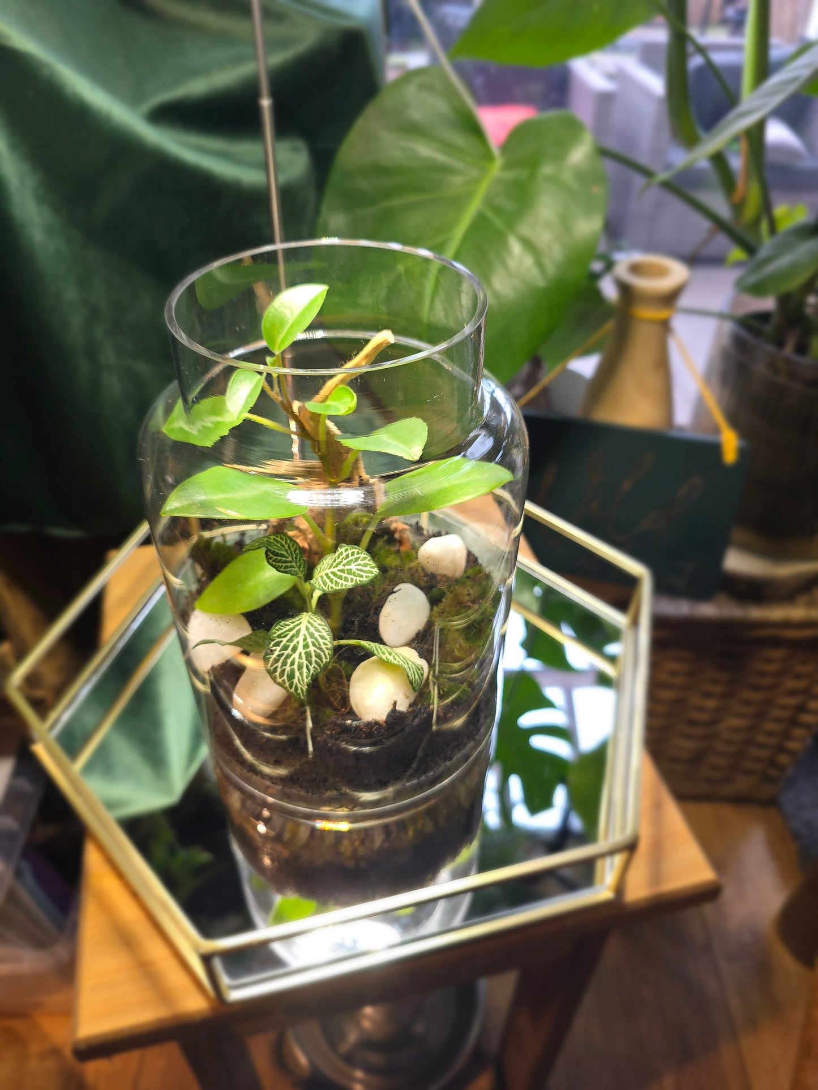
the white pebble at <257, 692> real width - 3 centimeters
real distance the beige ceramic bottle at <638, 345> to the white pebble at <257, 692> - 40 centimeters
